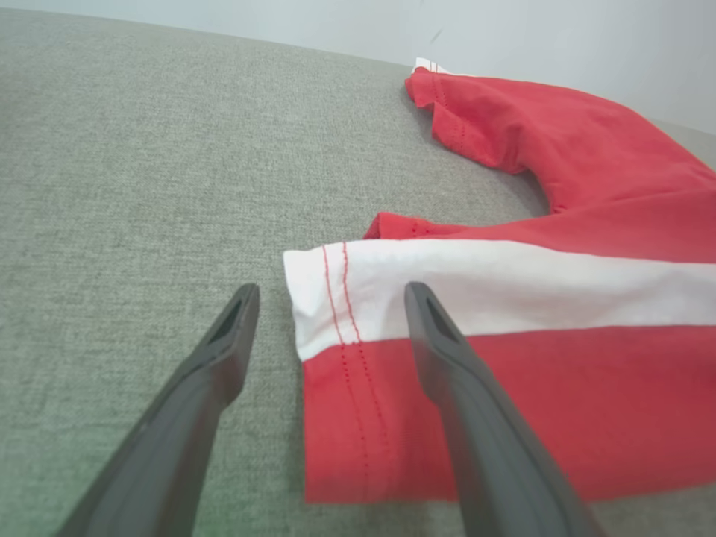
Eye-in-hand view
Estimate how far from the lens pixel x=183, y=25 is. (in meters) 0.438 m.
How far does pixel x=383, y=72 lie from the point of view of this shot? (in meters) 0.294 m.
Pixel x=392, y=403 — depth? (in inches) 3.9 in.
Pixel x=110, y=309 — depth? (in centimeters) 10.4 cm.
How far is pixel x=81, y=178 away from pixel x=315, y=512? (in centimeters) 14.7 cm.
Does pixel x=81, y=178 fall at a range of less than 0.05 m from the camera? Nope.
